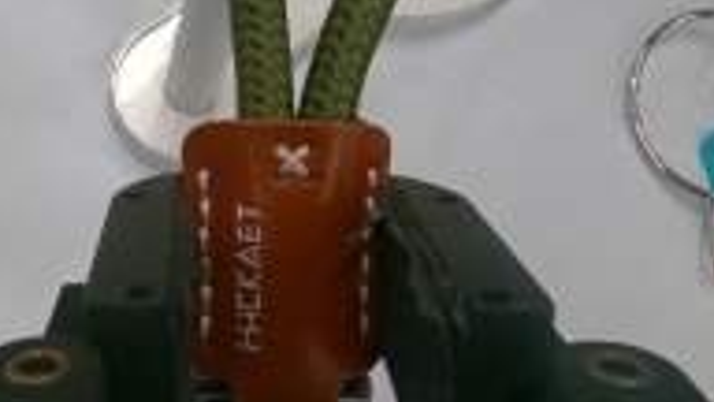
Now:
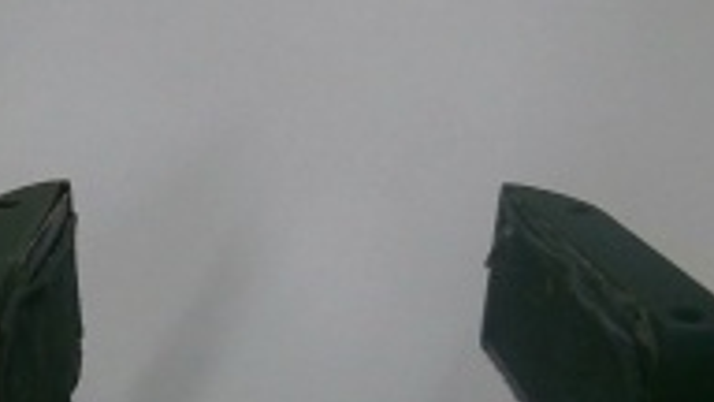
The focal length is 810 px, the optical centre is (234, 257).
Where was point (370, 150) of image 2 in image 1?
out of view
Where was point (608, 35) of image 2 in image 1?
[711, 363]
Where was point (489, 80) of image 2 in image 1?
hidden
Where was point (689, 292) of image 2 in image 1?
on the gripper
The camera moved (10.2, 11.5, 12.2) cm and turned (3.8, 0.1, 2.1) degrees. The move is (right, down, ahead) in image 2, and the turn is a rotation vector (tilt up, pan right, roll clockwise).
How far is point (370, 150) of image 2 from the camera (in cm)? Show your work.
In image 1: out of view, so can't triangulate
Estimated depth: about 18.5 cm
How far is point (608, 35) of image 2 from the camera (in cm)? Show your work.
In image 1: (711, 363)
Lens distortion: small
With the camera's turn undone = (711, 363) rotated by (-3.8, -0.1, -2.1) degrees = (719, 400)
Shift in y = 400 - 35 = 365 px
Pixels from centre = 400 - 257 = 143 px
Depth = (focal length * move down - pixels from centre * move ahead) / shift = (810 * 11.5 - 143 * 12.2) / 365 = (9315 - 1744.6) / 365 = 7570.4 / 365 = 20.7 cm
